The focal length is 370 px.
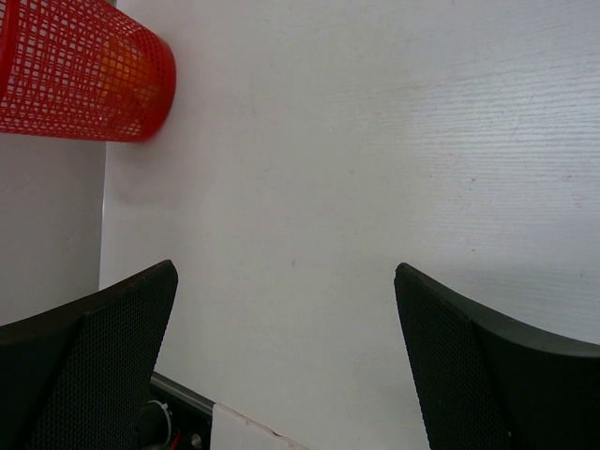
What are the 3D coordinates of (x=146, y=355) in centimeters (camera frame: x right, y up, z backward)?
(-5.2, -4.2, -12.3)

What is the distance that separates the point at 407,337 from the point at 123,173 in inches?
25.01

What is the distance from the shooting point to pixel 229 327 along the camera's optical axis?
0.476m

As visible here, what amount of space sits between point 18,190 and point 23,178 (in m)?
0.024

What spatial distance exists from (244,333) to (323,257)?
0.153 m

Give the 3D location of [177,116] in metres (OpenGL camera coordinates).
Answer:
(-0.185, 0.172, -0.553)

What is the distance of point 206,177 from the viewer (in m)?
0.509

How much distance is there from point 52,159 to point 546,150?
0.778 meters

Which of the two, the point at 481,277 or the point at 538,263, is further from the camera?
the point at 481,277

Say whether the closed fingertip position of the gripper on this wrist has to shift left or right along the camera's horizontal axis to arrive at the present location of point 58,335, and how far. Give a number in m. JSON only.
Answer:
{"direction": "left", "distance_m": 0.046}

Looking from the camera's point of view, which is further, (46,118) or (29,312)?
(29,312)

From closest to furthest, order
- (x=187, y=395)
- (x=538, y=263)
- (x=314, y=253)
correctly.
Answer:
(x=538, y=263) → (x=314, y=253) → (x=187, y=395)

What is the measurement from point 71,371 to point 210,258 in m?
0.423

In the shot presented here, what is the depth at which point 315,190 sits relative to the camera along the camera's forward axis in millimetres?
402

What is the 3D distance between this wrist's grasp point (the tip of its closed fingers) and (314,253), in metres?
0.252

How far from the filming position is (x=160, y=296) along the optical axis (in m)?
0.134

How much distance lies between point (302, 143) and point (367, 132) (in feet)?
0.265

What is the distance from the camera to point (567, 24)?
27.2 centimetres

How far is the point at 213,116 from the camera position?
505 millimetres

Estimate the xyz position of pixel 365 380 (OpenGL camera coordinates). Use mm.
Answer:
(64, -148, -361)

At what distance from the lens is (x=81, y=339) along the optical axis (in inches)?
3.40

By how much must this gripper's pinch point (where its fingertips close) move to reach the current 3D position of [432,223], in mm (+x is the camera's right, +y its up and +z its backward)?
(124, 23, -178)

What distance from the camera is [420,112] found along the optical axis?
336mm

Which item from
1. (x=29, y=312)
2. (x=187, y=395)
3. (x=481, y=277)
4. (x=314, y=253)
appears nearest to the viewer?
(x=481, y=277)

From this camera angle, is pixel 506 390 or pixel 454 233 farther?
pixel 454 233

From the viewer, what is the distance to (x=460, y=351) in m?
0.089

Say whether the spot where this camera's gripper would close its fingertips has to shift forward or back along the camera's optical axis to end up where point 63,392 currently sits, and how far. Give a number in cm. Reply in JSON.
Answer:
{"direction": "back", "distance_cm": 6.9}
